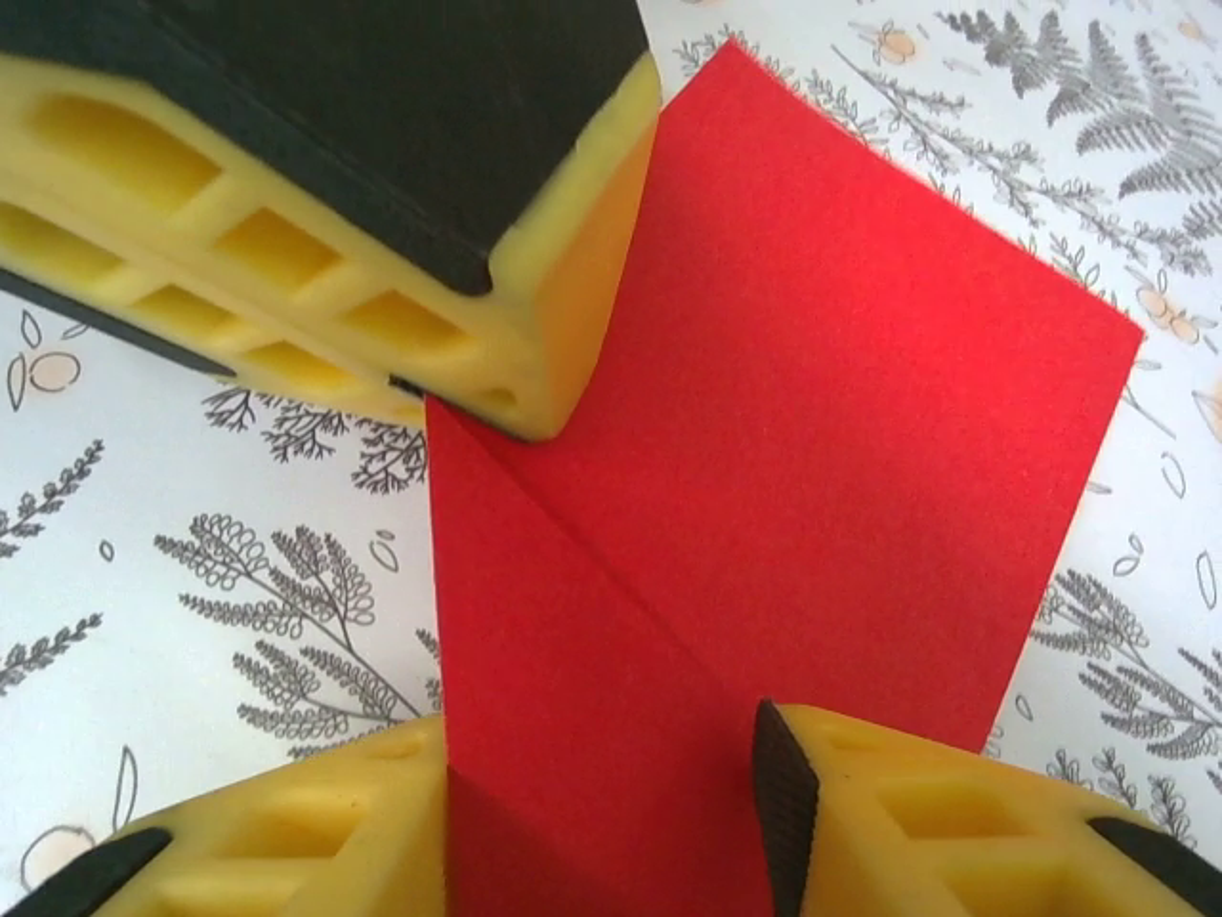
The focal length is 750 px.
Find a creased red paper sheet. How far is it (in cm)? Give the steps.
Location: (804, 495)
Endpoints: (545, 445), (978, 748)
Size in pixels = √((978 − 545)² + (748 − 445)²) = 528 px
Physical size ≈ 8.7 cm
Depth = focal length × physical size / size in pixels = 750 × 8.7 / 528 = 12.4 cm
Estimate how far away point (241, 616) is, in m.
0.11
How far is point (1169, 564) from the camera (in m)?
0.15
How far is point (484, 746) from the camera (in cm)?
8.9
